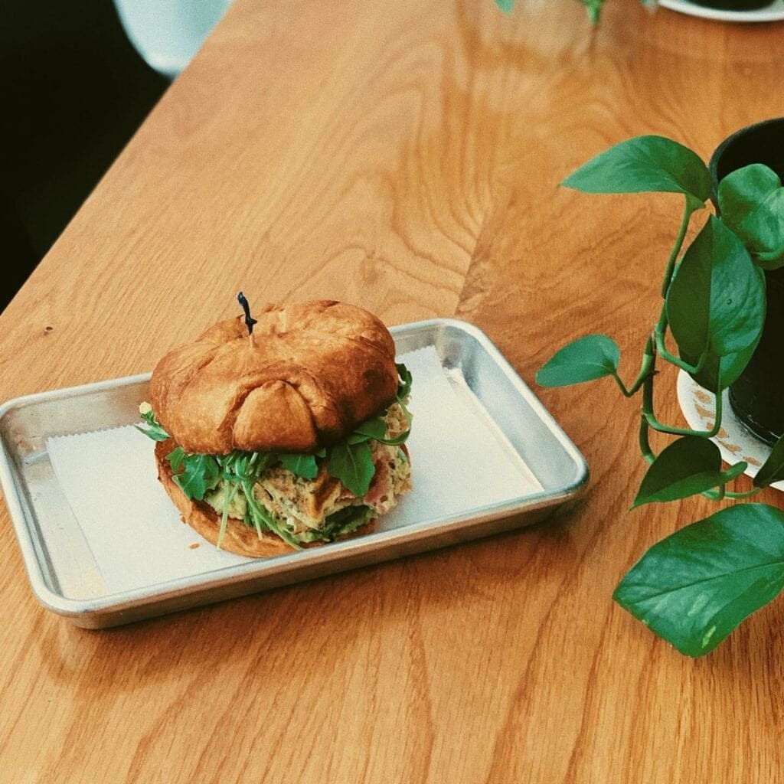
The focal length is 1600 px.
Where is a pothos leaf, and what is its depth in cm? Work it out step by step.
Position in the image: (645, 169)
Edges: (561, 184), (707, 169)
Size in pixels = √((707 - 561)² + (184 - 169)²) = 147 px
Real size ≈ 6.1 cm
Distance = focal length × real size / size in pixels = 1600 × 6.1 / 147 = 66.4 cm
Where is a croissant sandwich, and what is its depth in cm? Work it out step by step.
Position in the image: (283, 428)
Edges: (158, 478), (410, 377)
Size in pixels = √((410 - 158)² + (478 - 377)²) = 271 px
Real size ≈ 12.2 cm
Distance = focal length × real size / size in pixels = 1600 × 12.2 / 271 = 72.0 cm
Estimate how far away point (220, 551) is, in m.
0.73
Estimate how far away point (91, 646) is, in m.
0.68
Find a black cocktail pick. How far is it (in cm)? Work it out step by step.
Position in the image: (247, 317)
Edges: (240, 292), (255, 346)
Size in pixels = √((255 - 240)² + (346 - 292)²) = 56 px
Real size ≈ 2.6 cm
Distance = focal length × real size / size in pixels = 1600 × 2.6 / 56 = 74.3 cm
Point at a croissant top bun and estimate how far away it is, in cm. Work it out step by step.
Position in the image: (276, 380)
Edges: (152, 406), (394, 354)
Size in pixels = √((394 - 152)² + (406 - 354)²) = 248 px
Real size ≈ 11.1 cm
Distance = focal length × real size / size in pixels = 1600 × 11.1 / 248 = 71.6 cm
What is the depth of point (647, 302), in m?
0.91
